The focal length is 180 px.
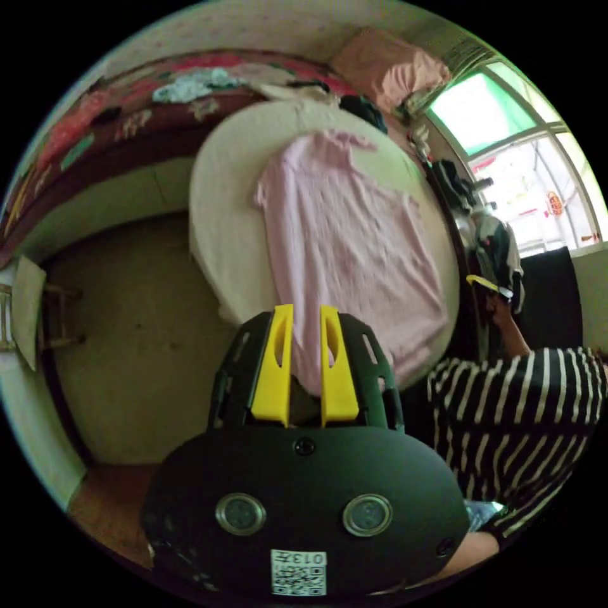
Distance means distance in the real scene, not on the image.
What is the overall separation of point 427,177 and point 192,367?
1670mm

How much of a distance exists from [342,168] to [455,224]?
68.3cm

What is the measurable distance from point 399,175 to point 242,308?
76.4 cm

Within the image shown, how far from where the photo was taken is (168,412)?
75.3 centimetres

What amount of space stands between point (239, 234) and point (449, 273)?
79.8 centimetres

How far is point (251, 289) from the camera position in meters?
0.278

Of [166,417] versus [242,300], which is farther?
[166,417]

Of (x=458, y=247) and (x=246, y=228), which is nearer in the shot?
(x=246, y=228)

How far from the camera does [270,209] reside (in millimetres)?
298

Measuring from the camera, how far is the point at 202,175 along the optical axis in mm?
247

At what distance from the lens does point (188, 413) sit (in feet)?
2.651

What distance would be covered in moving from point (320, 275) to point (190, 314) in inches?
34.13

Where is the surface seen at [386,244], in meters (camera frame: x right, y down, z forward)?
(0.208, -0.169, 0.418)

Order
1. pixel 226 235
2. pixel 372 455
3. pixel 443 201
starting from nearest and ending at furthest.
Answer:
1. pixel 372 455
2. pixel 226 235
3. pixel 443 201

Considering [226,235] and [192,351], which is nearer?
[226,235]

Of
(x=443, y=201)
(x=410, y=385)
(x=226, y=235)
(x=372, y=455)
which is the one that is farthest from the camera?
(x=443, y=201)

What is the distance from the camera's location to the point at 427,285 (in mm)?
491

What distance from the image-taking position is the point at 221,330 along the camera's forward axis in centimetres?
93.4

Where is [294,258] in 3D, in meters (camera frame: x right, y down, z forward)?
(-0.020, -0.090, 0.305)

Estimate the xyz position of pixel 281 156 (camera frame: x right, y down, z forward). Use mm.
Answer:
(-54, -337, 302)

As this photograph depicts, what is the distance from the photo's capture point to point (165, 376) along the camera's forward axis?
0.777 meters

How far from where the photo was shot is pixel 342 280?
34.3 cm

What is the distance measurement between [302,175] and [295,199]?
89mm
